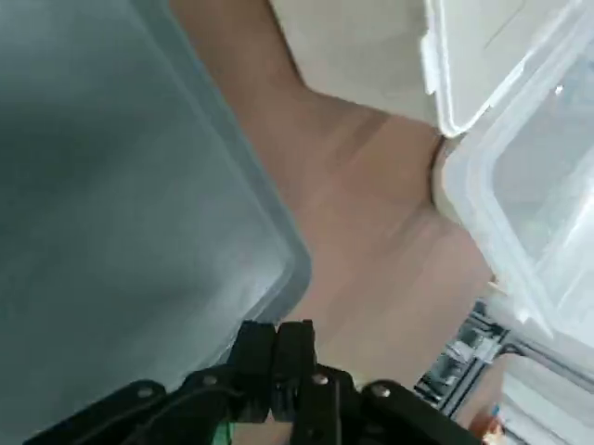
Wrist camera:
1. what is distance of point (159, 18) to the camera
approximately 0.157 metres
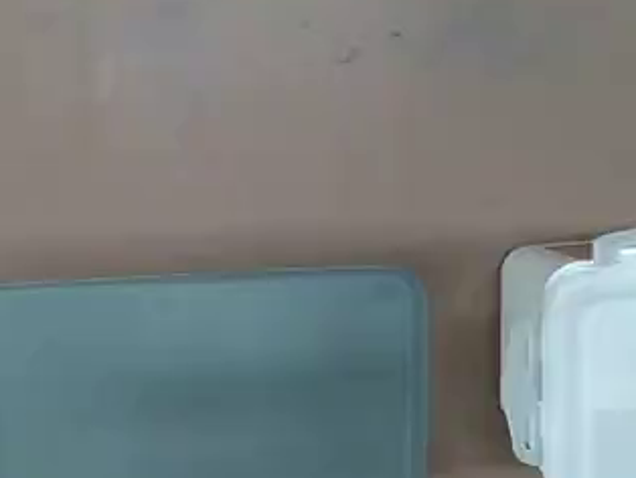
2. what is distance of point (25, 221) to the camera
approximately 0.555 metres
